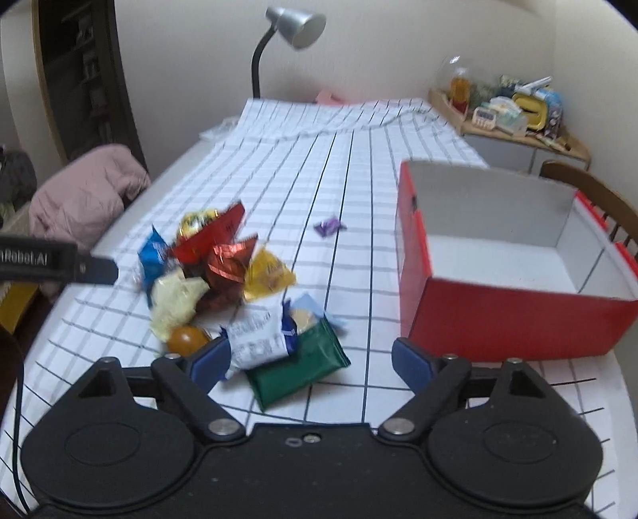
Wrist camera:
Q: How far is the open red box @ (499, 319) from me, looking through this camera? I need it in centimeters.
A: approximately 19.6 cm
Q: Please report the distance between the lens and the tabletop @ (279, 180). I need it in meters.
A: approximately 0.546 m
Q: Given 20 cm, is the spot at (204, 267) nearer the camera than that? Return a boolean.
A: false
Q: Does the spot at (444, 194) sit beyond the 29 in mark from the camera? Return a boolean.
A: false
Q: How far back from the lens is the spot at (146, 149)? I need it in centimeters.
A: approximately 114.7 cm
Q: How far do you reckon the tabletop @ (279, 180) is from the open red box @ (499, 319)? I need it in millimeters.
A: approximately 459 mm
